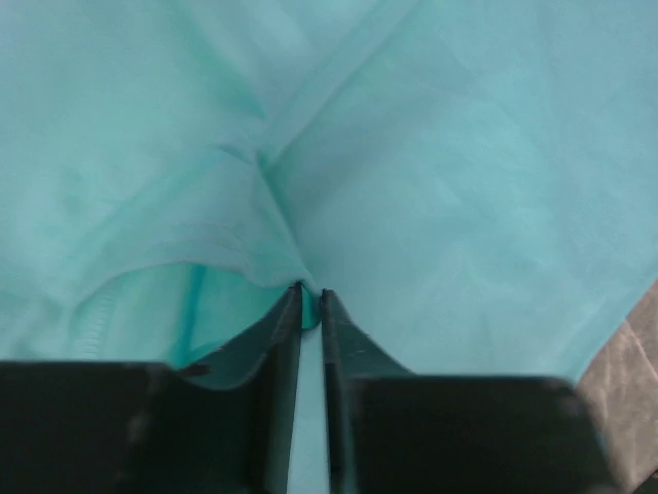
**In the actual world, the spot at pixel column 62, row 347 is how far from the spot at pixel column 378, row 39? In centimetres, please. No need to be exact.**
19 cm.

**what depth is the spot at pixel column 645, row 164 at
In centimetres, please. No need to be exact.**
25 cm.

**Which has more distance from the camera: the spot at pixel column 612, row 208 or the spot at pixel column 256, row 22?**
The spot at pixel column 612, row 208.

**Find the distance between the spot at pixel column 378, row 39 and the camera. In centimetres, please. No need to be exact.**
18 cm.

